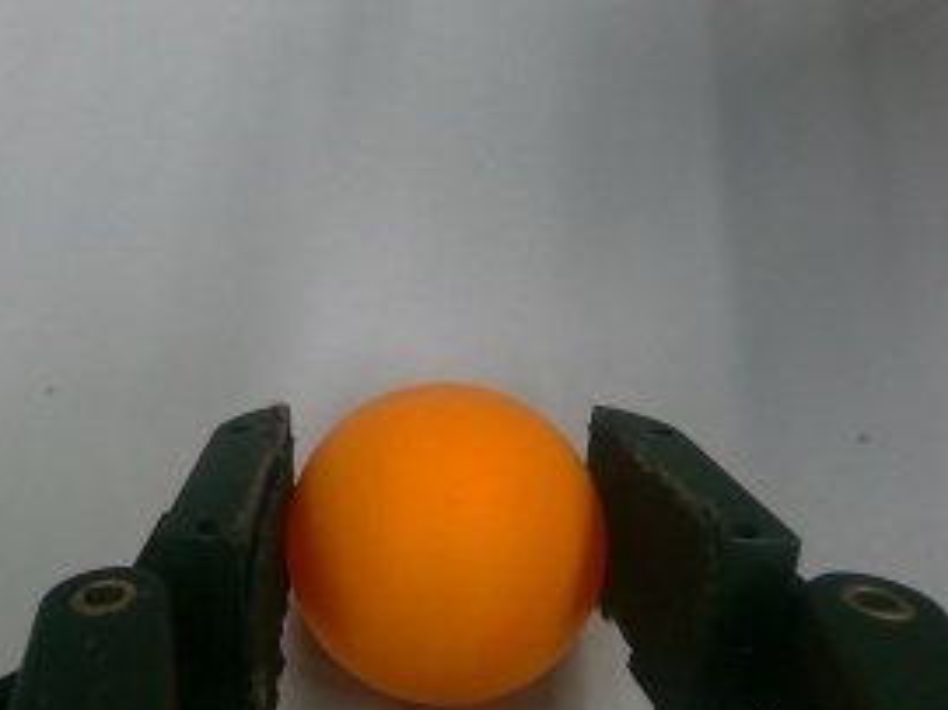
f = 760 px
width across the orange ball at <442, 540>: 33 mm
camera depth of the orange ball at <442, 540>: 69 mm
